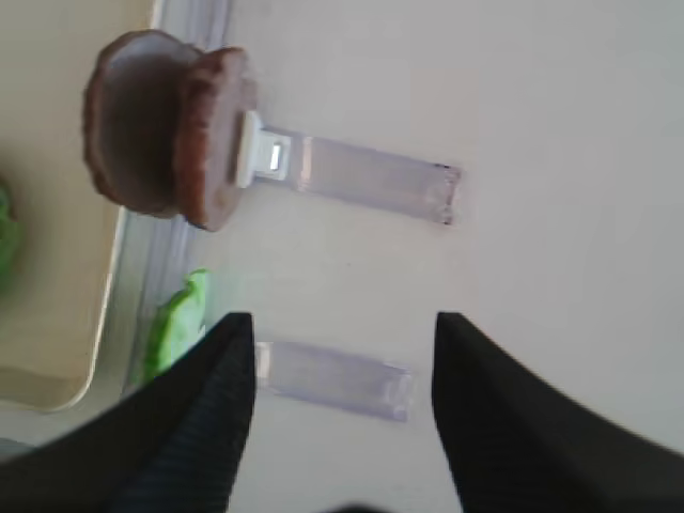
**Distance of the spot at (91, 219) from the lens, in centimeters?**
That's 31.3 centimeters.

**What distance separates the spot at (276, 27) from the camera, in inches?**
12.0 inches from the camera.

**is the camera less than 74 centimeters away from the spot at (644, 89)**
yep

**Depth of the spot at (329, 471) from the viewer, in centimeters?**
I'd say 32.7 centimeters.

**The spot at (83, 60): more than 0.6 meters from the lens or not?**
nope

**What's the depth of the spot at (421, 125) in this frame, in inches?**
I'd say 12.1 inches.

